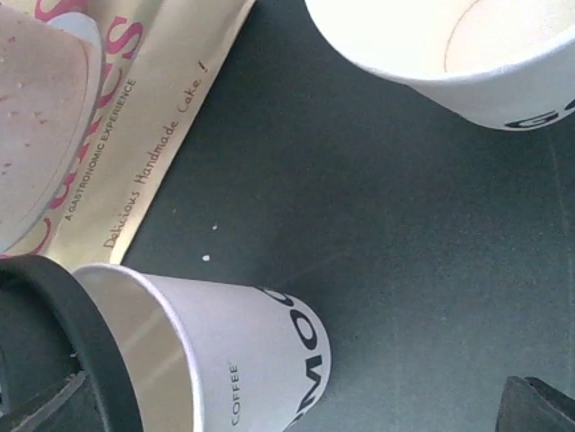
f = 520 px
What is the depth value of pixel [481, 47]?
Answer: ~21.6 centimeters
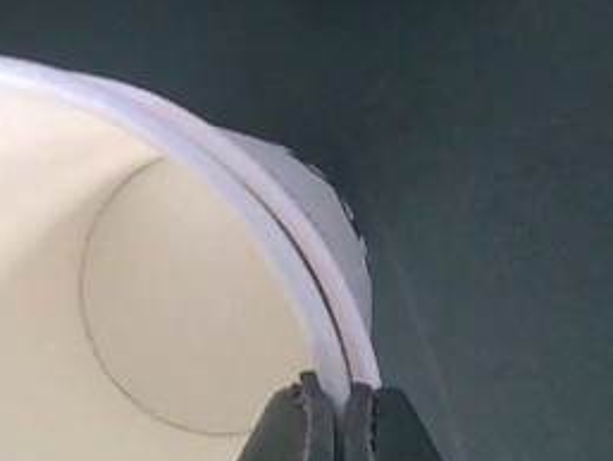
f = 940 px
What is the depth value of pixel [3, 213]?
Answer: ~15.7 centimeters
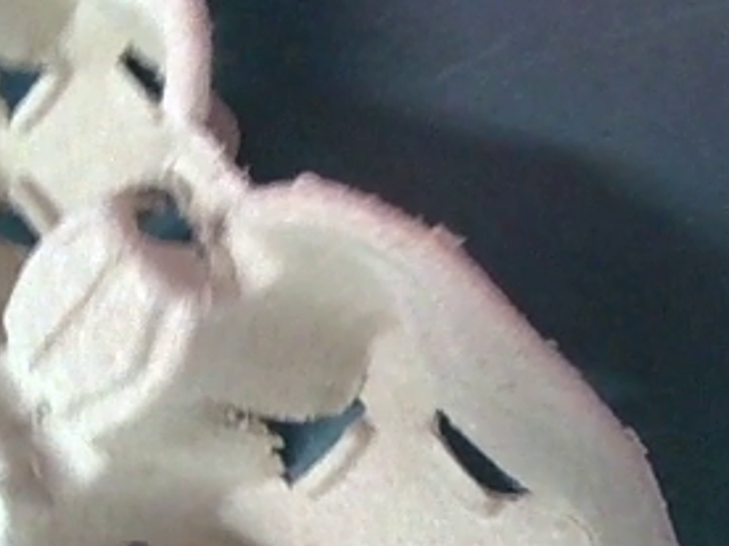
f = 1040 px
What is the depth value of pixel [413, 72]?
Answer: ~20.3 centimeters
